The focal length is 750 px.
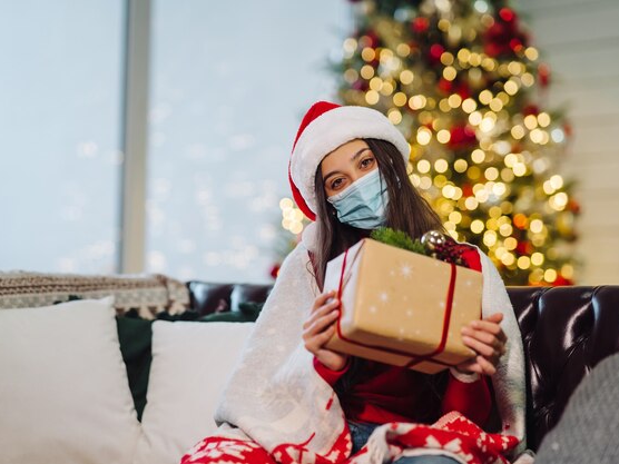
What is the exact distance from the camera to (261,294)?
2.49m

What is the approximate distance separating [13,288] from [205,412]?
67 cm

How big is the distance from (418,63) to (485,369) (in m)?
3.10

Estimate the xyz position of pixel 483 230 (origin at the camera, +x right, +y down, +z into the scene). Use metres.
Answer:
(0.92, -0.01, 3.92)

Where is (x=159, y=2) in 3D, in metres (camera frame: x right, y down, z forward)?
(-0.79, -1.21, 3.97)

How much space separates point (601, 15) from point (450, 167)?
1.40 meters

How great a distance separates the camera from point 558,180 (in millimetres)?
4047

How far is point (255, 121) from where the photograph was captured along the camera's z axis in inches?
171

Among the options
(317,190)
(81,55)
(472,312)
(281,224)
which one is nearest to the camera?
(472,312)

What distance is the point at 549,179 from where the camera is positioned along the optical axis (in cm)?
413

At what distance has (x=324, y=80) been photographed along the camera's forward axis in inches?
179

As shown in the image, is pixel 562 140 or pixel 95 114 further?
pixel 562 140

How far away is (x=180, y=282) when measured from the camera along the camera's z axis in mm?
2747

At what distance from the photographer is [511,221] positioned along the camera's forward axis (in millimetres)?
3990

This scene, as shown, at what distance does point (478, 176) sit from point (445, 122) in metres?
0.34

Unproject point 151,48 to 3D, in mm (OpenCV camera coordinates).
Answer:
(-806, -941, 3852)

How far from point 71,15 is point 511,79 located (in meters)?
2.30

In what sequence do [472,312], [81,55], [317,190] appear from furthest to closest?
[81,55]
[317,190]
[472,312]

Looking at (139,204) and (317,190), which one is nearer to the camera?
(317,190)

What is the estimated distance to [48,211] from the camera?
3294mm

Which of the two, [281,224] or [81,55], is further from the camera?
[281,224]

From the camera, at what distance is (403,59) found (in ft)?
13.6

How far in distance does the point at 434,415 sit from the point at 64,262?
7.57 ft
